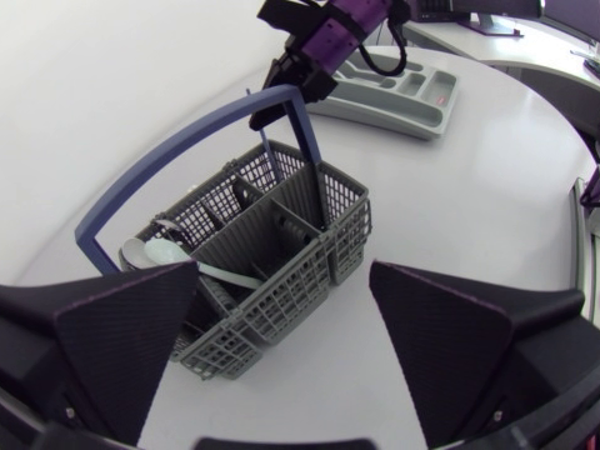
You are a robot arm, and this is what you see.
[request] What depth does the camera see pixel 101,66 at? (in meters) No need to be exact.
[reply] 0.45 m
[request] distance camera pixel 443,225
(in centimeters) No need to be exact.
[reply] 35 cm
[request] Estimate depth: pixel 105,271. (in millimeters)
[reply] 174 mm
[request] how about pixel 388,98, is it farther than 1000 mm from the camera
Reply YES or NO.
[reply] NO
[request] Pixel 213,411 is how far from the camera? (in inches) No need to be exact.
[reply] 10 in
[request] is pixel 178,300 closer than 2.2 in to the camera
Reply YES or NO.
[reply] NO
